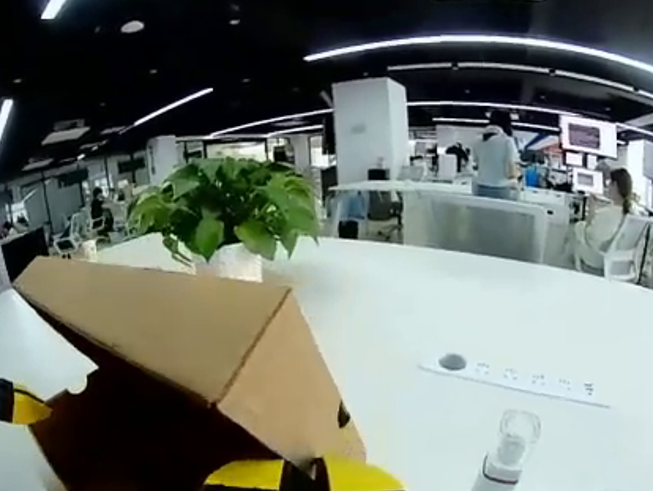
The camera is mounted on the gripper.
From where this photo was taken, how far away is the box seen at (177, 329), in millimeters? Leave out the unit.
88
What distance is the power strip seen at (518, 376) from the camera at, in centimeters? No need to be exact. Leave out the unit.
37
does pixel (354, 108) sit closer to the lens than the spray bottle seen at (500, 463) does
no
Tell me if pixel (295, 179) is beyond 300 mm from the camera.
yes
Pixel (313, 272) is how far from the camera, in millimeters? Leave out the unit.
835
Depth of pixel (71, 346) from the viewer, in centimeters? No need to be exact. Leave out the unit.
49
